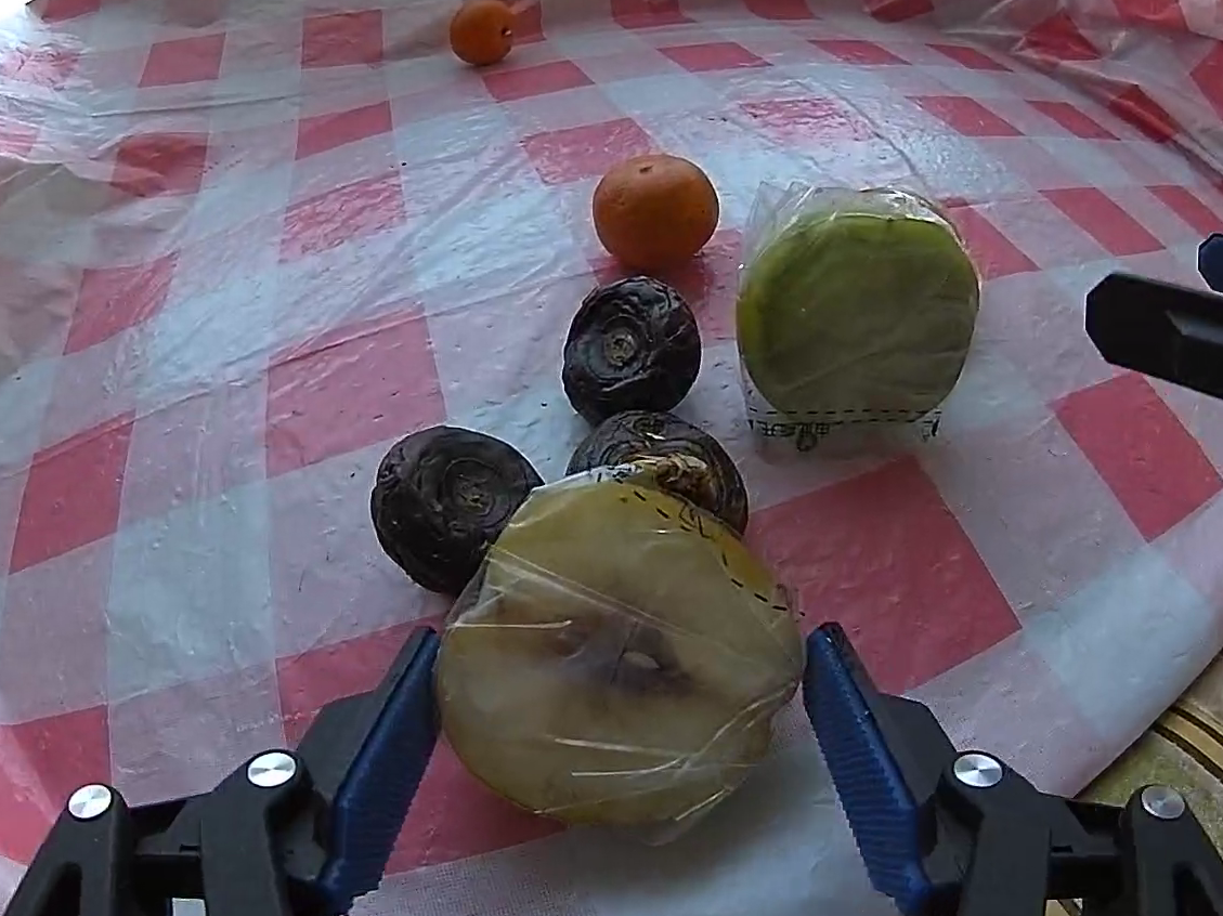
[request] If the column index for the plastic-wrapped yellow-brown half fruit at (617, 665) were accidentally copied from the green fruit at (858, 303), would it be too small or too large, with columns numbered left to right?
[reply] Too large
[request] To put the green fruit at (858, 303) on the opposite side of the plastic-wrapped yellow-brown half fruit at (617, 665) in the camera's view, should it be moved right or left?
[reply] Left
